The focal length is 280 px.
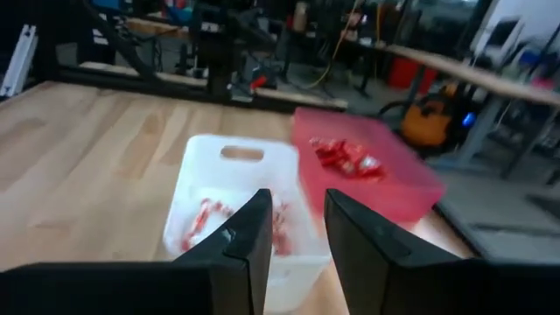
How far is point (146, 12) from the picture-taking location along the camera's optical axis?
1.691 meters

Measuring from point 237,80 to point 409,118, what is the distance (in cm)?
270.8

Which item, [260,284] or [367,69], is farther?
[367,69]

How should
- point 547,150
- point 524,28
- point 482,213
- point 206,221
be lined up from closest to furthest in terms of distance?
point 206,221
point 482,213
point 547,150
point 524,28

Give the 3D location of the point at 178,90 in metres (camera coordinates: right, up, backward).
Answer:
(-0.232, 0.152, -0.664)

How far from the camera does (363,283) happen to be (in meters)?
0.073

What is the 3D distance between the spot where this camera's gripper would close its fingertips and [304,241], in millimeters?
194

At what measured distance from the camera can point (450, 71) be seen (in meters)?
2.814

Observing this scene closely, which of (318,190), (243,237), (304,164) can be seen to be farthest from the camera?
(304,164)

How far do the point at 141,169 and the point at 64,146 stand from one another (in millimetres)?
123

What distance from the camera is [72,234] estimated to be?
0.285m

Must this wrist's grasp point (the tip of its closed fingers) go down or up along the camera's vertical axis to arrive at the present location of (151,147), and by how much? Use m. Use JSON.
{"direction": "up", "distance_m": 0.032}

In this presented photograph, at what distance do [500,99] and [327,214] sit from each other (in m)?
3.309

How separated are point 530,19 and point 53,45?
4.950 m

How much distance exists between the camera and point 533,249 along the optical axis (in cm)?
184.7

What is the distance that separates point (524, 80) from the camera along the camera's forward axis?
3.404 metres

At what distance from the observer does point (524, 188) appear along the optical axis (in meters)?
2.681

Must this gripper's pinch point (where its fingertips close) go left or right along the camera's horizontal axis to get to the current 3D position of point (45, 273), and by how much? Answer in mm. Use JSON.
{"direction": "left", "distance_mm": 39}

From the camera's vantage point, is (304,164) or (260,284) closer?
(260,284)

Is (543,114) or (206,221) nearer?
(206,221)

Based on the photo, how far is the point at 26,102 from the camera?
50.7 centimetres

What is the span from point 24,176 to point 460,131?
11.301 feet

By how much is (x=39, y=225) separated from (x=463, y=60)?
15.979 feet

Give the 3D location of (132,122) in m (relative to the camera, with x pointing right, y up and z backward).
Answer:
(-0.270, 0.062, -0.525)

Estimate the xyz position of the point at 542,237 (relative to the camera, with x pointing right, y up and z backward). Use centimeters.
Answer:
(188.0, -58.5, -200.6)

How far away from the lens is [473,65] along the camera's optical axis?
11.847 feet

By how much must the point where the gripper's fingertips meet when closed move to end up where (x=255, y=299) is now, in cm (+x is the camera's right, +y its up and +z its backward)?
(-1.6, -1.6, 4.1)
